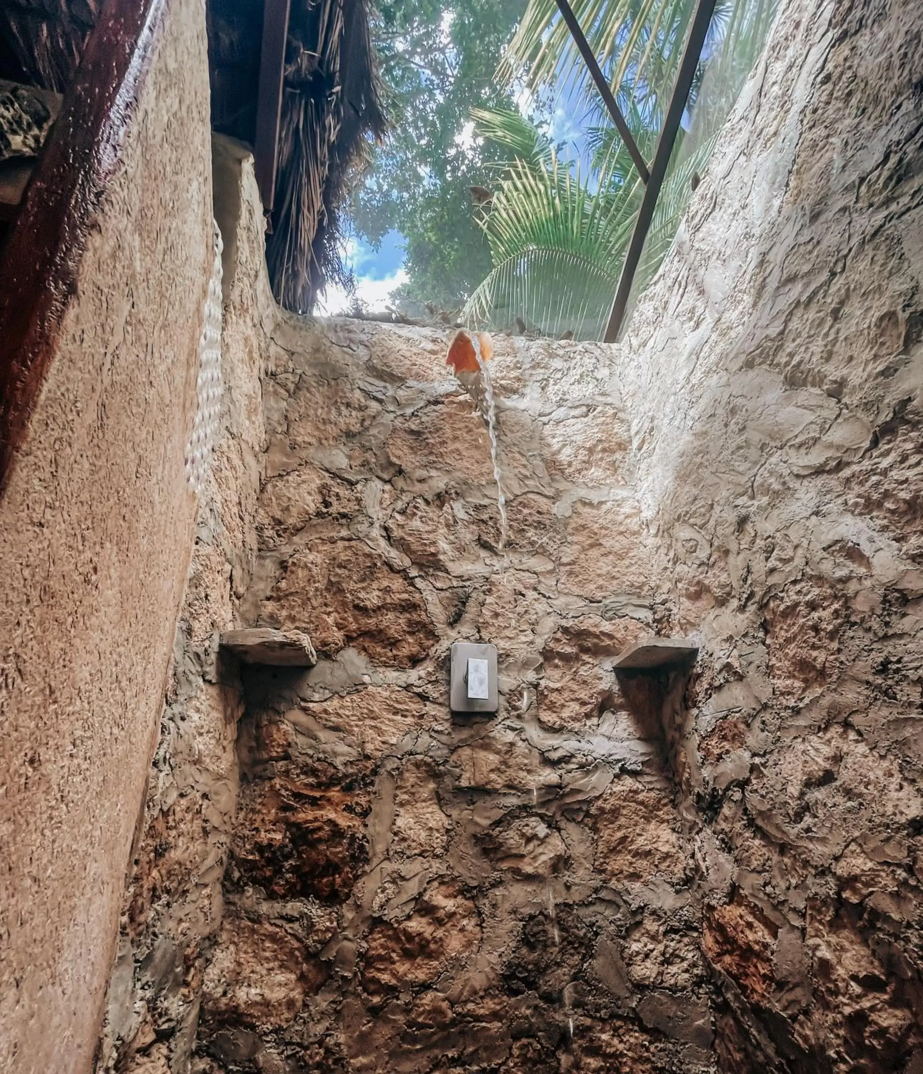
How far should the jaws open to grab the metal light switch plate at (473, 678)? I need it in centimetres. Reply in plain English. The metal light switch plate at (473, 678) is roughly 8.4 centimetres across.
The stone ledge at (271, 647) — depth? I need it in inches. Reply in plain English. From where the picture was taken, the stone ledge at (271, 647) is about 47.0 inches away.
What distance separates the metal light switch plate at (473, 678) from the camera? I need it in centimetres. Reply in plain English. The metal light switch plate at (473, 678) appears at a camera distance of 132.7 centimetres.
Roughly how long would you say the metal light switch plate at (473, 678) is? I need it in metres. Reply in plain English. Measured end to end, the metal light switch plate at (473, 678) is approximately 0.129 metres.
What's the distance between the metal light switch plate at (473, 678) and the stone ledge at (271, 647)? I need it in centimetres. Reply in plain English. The direct distance between the metal light switch plate at (473, 678) and the stone ledge at (271, 647) works out to 37.5 centimetres.
